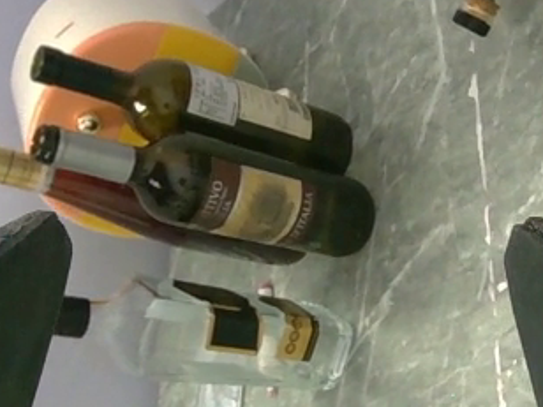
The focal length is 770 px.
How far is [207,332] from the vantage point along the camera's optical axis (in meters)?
0.587

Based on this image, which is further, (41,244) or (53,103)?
(53,103)

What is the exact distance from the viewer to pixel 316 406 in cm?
69.1

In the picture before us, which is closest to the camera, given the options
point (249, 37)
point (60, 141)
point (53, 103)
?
point (60, 141)

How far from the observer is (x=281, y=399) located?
0.736 metres

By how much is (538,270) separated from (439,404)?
1.555 feet

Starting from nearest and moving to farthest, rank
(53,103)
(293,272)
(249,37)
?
(53,103), (293,272), (249,37)

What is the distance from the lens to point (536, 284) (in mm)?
131

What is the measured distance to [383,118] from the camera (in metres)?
0.692

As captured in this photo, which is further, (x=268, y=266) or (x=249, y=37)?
(x=249, y=37)

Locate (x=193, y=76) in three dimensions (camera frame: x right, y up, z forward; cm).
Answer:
(-6.4, 10.6, 63.2)

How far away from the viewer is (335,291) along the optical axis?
0.700m

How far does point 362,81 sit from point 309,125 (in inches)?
3.10

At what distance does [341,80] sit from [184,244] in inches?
8.83

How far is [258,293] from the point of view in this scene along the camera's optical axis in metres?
0.782

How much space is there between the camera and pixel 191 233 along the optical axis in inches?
26.98

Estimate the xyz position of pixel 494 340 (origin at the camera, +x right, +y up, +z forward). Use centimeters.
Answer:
(15.9, -9.7, 54.4)

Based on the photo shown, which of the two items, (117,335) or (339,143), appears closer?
(117,335)

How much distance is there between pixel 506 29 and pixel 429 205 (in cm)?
15.5

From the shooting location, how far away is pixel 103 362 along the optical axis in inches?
36.26

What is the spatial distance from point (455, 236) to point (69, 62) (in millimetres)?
327

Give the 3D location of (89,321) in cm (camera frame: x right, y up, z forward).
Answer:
(-12.8, -8.2, 55.7)

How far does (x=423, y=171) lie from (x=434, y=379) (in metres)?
0.168
